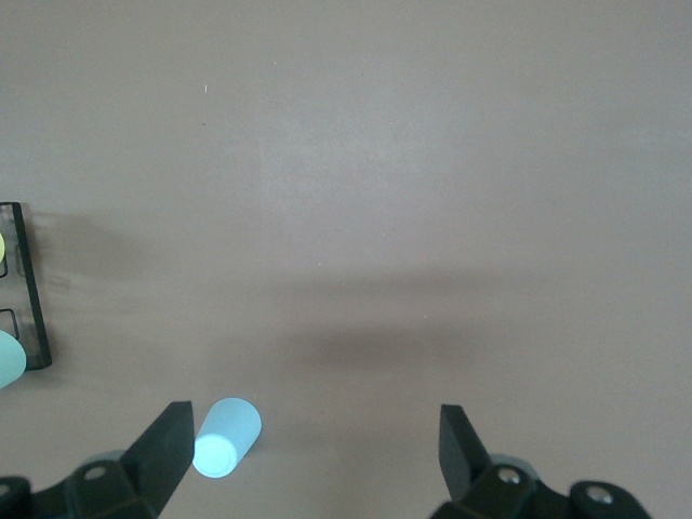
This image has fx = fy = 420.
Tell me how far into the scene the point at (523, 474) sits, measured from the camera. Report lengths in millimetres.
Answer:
Estimated at 105 mm.
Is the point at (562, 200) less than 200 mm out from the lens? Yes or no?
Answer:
No
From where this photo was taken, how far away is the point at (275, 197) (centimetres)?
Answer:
Close to 53.7 cm.
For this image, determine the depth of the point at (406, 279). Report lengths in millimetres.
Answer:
That's 545 mm.
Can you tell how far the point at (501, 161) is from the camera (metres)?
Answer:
Depth: 0.524 m.
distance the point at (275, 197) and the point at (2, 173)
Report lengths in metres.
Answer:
I'd say 0.360 m.
